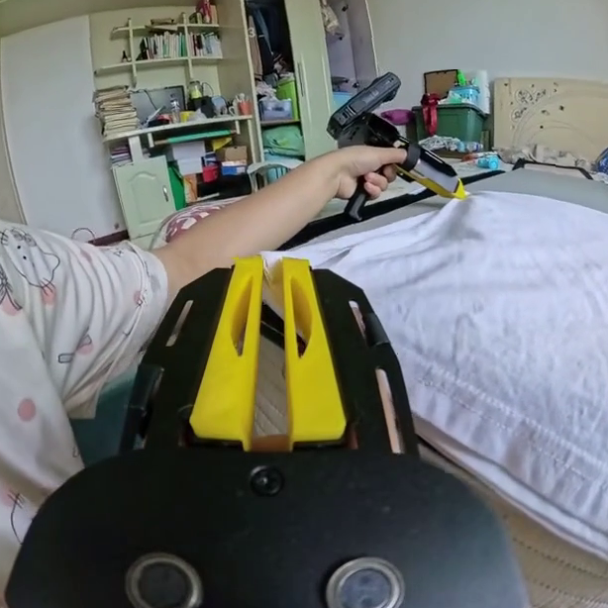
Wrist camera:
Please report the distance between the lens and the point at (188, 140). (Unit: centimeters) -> 246.7 cm, roughly.
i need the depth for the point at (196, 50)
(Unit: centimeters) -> I'd say 232.6 cm.
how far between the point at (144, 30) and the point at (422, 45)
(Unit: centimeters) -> I'd say 338.5 cm.
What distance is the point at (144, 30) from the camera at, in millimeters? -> Roughly 1874 mm.
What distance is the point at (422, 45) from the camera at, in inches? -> Maybe 91.2 in.
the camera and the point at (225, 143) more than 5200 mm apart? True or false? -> False.
